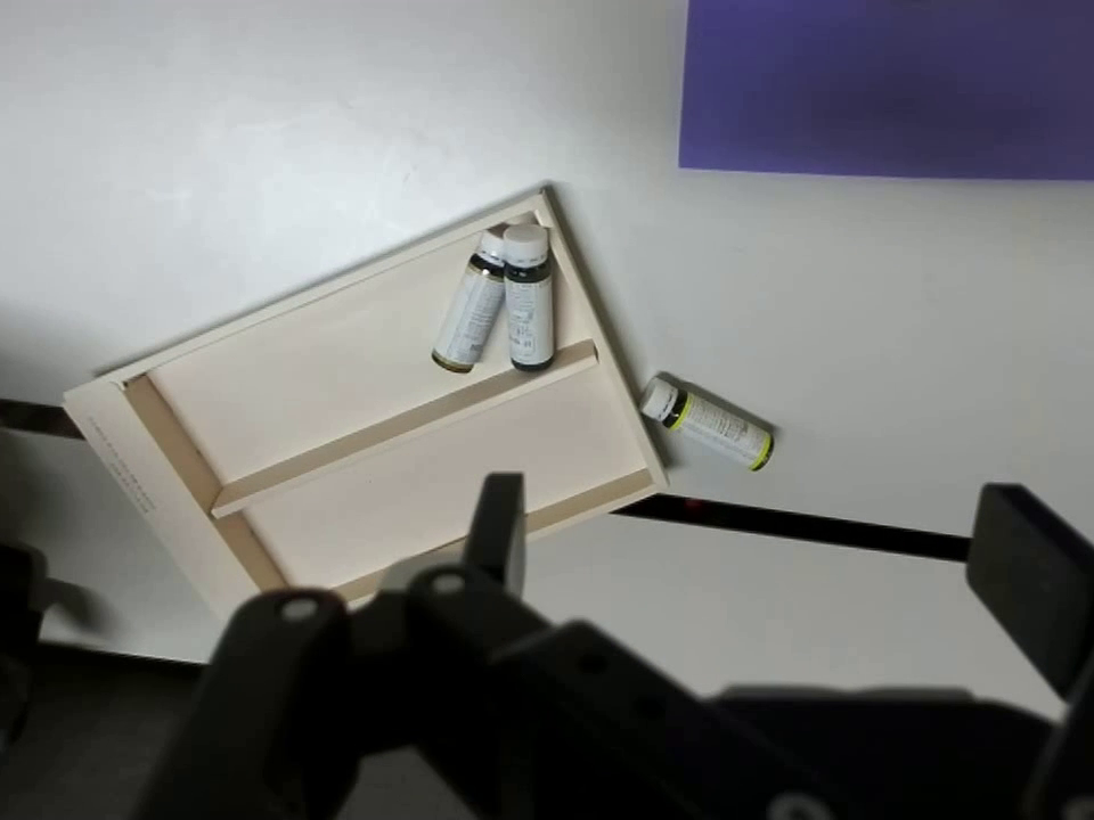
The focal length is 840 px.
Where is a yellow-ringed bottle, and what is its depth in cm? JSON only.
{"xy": [712, 425], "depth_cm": 46.9}
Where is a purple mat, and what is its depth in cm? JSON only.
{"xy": [923, 104], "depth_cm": 42.8}
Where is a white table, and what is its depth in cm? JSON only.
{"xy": [946, 343], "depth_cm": 47.7}
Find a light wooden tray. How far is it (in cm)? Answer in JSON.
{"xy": [138, 484], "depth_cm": 46.9}
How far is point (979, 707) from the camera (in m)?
0.10
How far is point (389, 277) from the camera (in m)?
0.46
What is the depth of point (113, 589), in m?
0.53
